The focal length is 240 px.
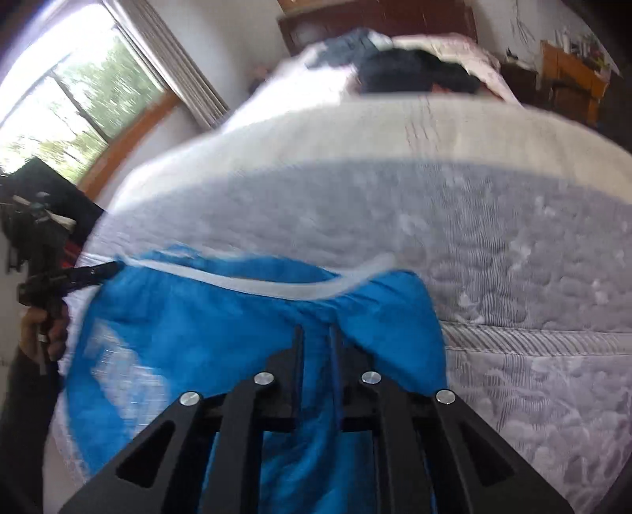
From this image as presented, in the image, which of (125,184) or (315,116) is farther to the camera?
(125,184)

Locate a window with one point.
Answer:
[79,99]

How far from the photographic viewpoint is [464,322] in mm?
131

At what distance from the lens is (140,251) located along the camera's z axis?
0.987 feet

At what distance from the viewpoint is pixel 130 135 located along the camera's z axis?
3.754 feet

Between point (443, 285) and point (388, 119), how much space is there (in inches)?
7.78

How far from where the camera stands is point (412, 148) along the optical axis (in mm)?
194

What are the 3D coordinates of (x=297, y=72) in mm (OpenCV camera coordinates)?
(-137, -1517, 1411)

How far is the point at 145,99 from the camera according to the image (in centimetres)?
120.8

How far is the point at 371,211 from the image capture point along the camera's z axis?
184mm

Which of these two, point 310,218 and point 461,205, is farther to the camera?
point 310,218

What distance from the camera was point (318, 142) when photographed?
24.6 cm

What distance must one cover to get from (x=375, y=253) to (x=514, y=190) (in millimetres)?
131

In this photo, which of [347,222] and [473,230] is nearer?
[473,230]

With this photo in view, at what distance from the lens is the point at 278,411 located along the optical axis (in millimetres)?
64

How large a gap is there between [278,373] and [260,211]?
17.7 cm

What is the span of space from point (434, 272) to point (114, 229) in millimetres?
614

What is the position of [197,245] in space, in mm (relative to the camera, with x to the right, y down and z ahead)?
(-129, -27, 244)
